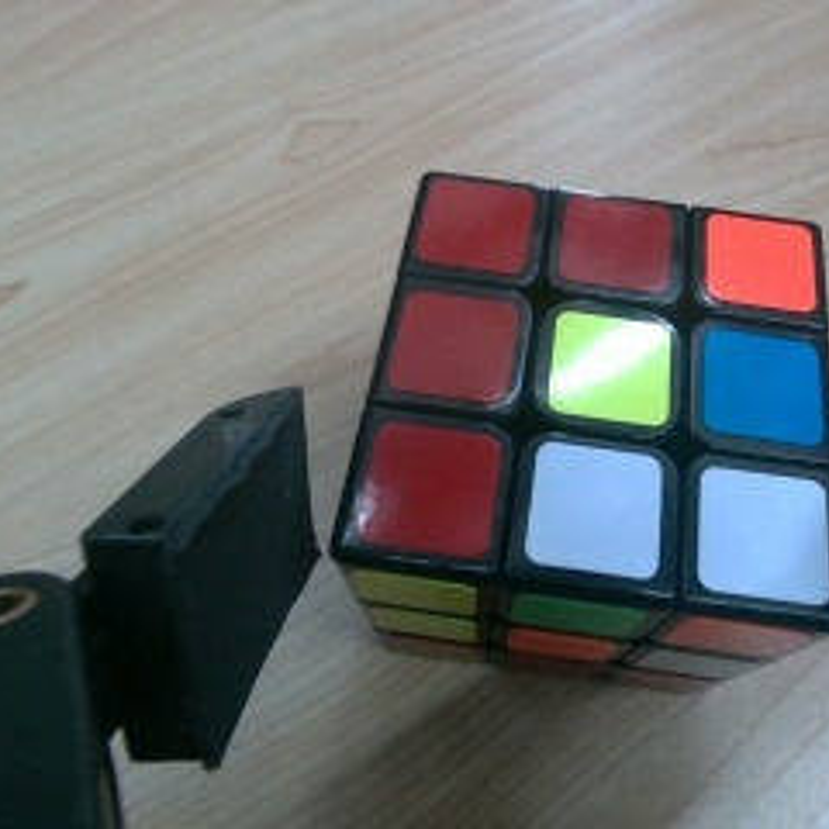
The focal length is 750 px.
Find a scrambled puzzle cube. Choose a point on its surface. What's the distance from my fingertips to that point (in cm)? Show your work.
Where the fingertips would meet: pixel (561, 465), depth ≈ 11.4 cm
Scrambled puzzle cube: pixel (585, 526), depth ≈ 7.6 cm
Forward = object depth - fingertip depth = 7.6 - 11.4 = -3.8 cm
Right of the fingertips ≈ -0.1 cm
Down from the fingertips ≈ 0.4 cm
Total distance = √(forward² + right² + down²) = √((-3.8)² + (-0.1)² + 0.4²) = 3.8 cm
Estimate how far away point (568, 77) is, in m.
0.20
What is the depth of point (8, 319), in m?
0.16
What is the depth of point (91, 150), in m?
0.18
